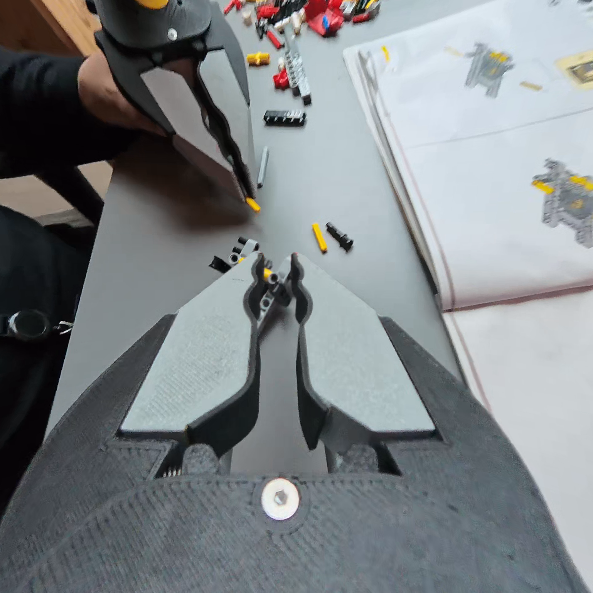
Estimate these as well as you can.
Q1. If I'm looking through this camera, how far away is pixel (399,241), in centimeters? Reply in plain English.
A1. In this image, the depth of pixel (399,241) is roughly 21.2 centimeters.

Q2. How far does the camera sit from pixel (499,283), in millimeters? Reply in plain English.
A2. The camera sees pixel (499,283) at a depth of 178 millimeters.

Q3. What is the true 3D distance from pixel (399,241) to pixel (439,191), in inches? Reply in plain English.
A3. The 3D distance between pixel (399,241) and pixel (439,191) comes to 1.6 inches.

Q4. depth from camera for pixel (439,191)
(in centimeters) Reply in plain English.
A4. The camera sees pixel (439,191) at a depth of 20.6 centimeters.

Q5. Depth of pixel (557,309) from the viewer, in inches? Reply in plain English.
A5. Looking through the camera, pixel (557,309) is about 6.9 inches away.

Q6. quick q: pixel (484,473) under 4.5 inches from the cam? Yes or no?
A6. Yes

